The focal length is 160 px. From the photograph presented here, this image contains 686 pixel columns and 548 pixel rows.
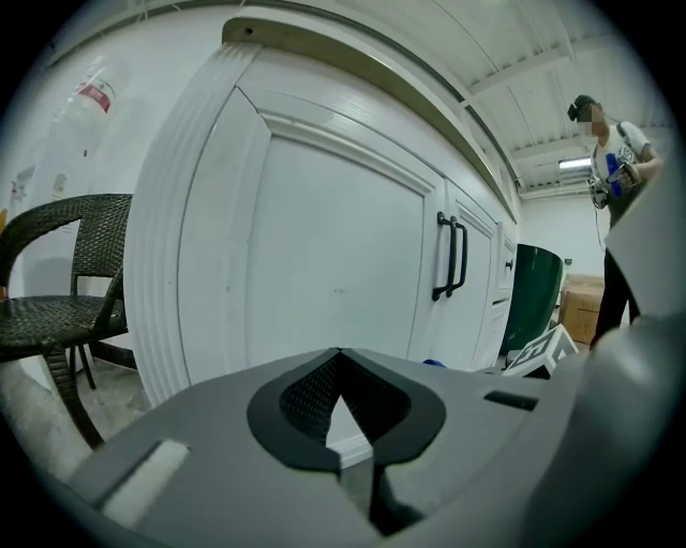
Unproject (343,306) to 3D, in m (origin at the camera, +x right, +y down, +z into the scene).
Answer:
(0.002, 0.033, 0.147)

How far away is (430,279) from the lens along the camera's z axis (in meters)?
0.198

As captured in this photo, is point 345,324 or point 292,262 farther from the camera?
point 345,324

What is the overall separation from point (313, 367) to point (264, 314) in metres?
0.060

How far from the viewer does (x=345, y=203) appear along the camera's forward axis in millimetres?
141

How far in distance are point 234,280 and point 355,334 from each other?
0.118 m

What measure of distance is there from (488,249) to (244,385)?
482mm

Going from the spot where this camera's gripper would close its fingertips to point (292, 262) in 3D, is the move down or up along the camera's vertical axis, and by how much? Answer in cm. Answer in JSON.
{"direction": "up", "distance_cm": 6.0}

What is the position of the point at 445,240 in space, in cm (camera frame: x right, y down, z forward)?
(15.0, -4.4, 20.9)

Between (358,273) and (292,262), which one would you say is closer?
(292,262)

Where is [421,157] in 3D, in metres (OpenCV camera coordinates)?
(0.109, -0.154, 0.181)

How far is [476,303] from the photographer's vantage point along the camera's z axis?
0.949 ft

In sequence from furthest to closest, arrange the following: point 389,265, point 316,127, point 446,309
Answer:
point 446,309 > point 389,265 > point 316,127

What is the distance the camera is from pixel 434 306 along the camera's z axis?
0.207 metres

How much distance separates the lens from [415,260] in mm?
187

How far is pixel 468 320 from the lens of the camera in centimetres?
27.7

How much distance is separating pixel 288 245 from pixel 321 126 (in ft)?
0.377

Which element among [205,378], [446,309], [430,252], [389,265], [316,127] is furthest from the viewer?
[446,309]

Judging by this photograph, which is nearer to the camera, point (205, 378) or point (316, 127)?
point (205, 378)

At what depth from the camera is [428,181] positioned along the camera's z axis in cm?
18.8

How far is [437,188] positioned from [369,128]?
0.128m

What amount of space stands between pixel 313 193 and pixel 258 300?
97mm

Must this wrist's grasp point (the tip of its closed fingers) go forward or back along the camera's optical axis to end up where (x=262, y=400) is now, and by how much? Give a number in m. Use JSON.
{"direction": "back", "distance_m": 0.061}

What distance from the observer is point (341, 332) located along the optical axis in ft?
0.482

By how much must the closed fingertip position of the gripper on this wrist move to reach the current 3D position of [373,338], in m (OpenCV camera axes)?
(0.026, 0.020, 0.055)

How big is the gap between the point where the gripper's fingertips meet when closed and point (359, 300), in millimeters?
51

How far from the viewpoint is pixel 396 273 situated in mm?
174
